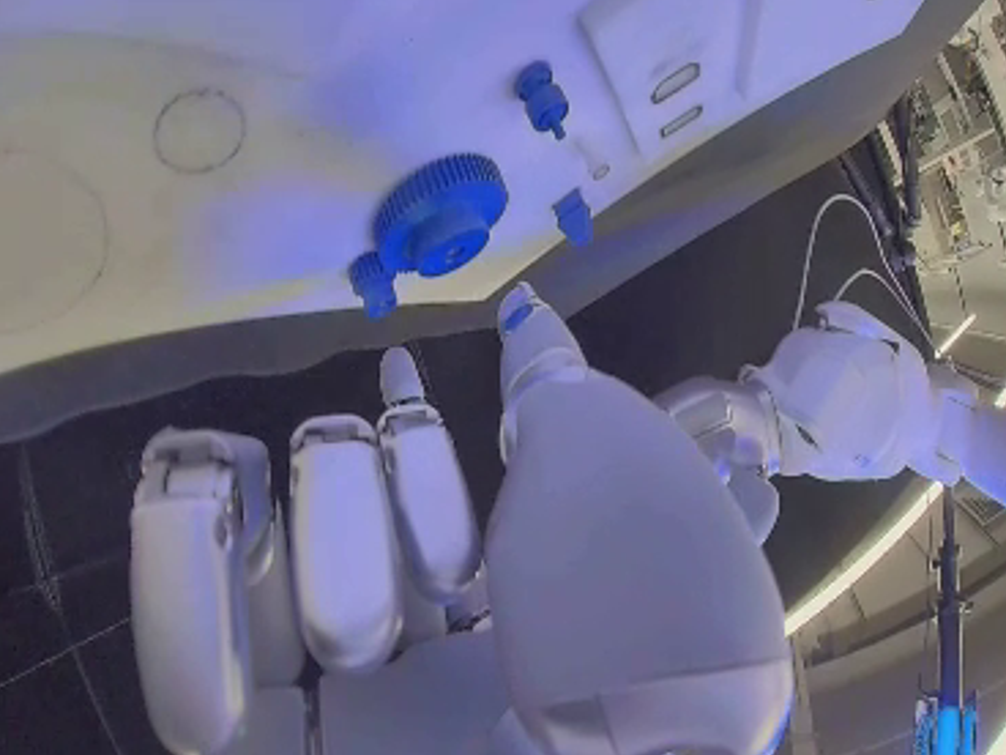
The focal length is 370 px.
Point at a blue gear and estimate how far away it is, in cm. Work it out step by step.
Pixel: (441, 217)
Opposite edges: (378, 249), (505, 185)
Span in the image = sqrt((505 - 378)^2 + (249 - 185)^2) = 142 px
True span ≈ 5.7 cm
Depth = focal length * true span / span in the image = 370 * 5.7 / 142 = 14.9 cm
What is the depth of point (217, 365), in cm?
16.4
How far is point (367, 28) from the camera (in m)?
0.066
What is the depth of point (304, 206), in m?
0.110
